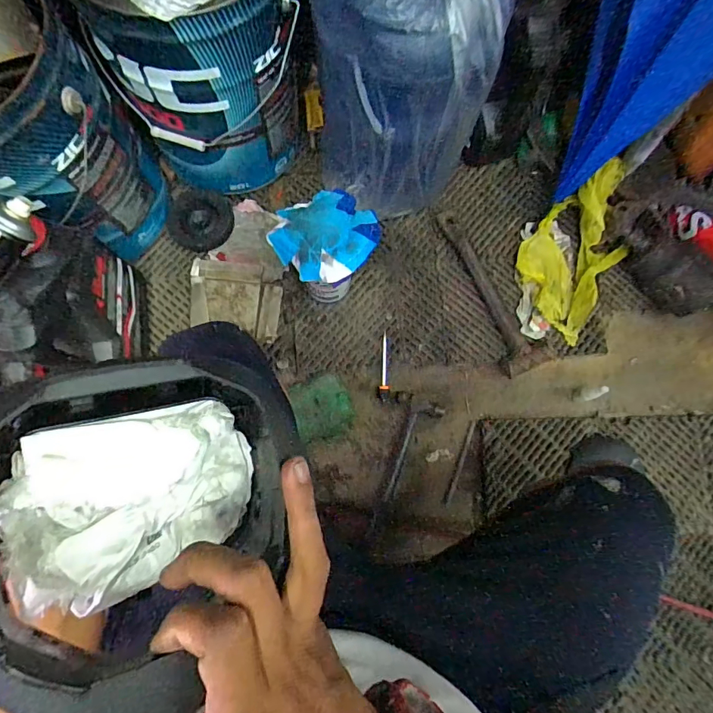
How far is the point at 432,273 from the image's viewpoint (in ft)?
2.891

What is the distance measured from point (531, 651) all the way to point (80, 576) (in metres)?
0.810

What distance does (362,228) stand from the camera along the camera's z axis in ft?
2.097

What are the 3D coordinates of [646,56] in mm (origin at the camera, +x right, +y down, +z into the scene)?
(406, -421, 633)

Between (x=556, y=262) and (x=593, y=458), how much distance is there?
1.189ft

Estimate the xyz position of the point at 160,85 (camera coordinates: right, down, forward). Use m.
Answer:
(-0.266, -0.368, 0.613)

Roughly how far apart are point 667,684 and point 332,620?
555 mm

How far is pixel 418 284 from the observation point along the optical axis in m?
0.875

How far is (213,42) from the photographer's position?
0.559m

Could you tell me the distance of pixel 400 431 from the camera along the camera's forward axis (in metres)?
0.820

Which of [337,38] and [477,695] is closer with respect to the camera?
[337,38]

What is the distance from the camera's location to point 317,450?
0.808 m

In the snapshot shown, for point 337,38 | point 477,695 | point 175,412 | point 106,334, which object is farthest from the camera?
point 477,695

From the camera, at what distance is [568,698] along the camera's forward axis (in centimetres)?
74.8

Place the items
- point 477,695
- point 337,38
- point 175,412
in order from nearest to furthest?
point 175,412, point 337,38, point 477,695

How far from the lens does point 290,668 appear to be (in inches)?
8.22

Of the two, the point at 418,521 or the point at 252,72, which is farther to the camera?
the point at 418,521

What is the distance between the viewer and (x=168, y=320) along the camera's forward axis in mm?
843

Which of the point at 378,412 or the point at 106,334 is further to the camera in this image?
the point at 378,412

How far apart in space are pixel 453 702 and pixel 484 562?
1.613ft

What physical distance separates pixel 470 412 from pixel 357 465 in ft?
0.753

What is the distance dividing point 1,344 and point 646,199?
102.8 centimetres

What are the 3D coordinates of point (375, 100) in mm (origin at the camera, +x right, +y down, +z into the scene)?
(25, -336, 591)
